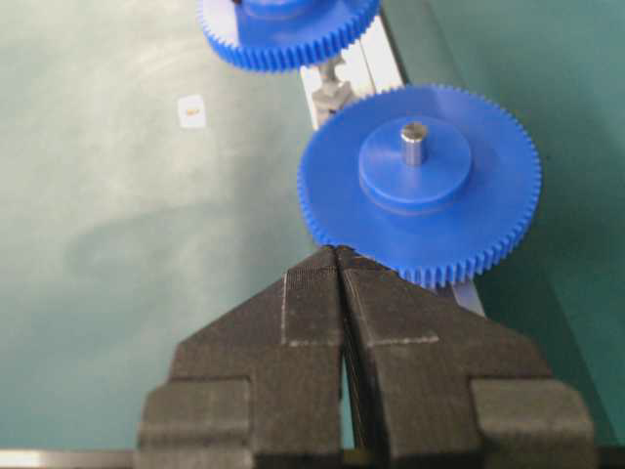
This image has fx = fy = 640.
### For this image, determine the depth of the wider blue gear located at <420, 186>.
Judging by eye, the wider blue gear located at <420, 186> is 11.8 inches from the camera.

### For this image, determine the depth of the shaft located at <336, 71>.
Judging by eye, the shaft located at <336, 71> is 16.0 inches from the camera.

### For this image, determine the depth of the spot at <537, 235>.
Judging by eye, the spot at <537, 235> is 13.5 inches from the camera.

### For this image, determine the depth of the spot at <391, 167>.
Judging by eye, the spot at <391, 167> is 12.2 inches from the camera.

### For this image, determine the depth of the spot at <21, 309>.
Judging by eye, the spot at <21, 309> is 14.5 inches from the camera.

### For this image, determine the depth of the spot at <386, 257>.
Judging by eye, the spot at <386, 257> is 11.7 inches from the camera.

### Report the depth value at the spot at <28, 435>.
The estimated depth of the spot at <28, 435> from the camera is 12.8 inches.

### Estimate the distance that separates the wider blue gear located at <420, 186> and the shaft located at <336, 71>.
Straight-line distance, the wider blue gear located at <420, 186> to the shaft located at <336, 71>: 5.5 inches.

